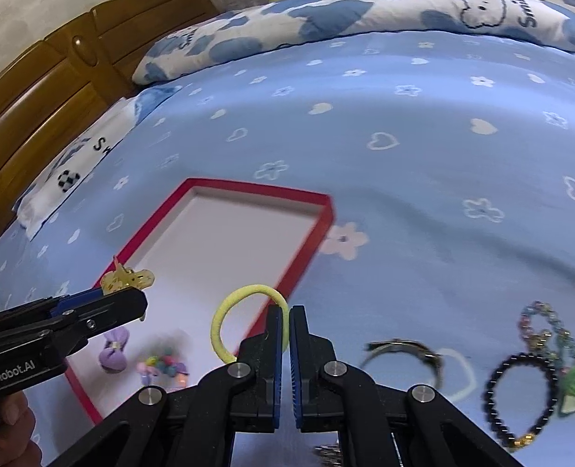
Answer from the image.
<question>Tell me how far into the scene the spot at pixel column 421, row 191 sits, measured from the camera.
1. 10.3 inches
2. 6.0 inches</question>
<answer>1.</answer>
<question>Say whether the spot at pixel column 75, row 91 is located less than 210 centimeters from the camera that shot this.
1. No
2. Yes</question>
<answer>2.</answer>
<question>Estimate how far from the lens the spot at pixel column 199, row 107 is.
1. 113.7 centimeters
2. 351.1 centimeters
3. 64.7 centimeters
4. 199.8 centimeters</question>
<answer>3.</answer>
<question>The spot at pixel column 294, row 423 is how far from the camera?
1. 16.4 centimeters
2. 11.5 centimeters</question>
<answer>1.</answer>
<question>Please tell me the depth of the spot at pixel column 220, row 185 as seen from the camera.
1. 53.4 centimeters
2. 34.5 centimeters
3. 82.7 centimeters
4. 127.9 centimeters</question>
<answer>2.</answer>
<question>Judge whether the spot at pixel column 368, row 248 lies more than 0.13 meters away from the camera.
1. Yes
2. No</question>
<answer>1.</answer>
